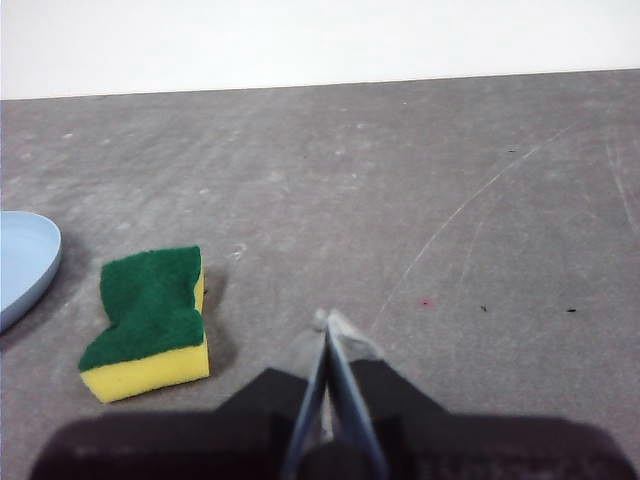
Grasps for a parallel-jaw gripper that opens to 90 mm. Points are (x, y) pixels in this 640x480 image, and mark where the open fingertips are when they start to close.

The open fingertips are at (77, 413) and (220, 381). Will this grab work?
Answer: No

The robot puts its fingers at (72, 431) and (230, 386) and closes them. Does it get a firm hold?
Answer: No

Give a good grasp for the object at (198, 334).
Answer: [[94, 333], [221, 310]]

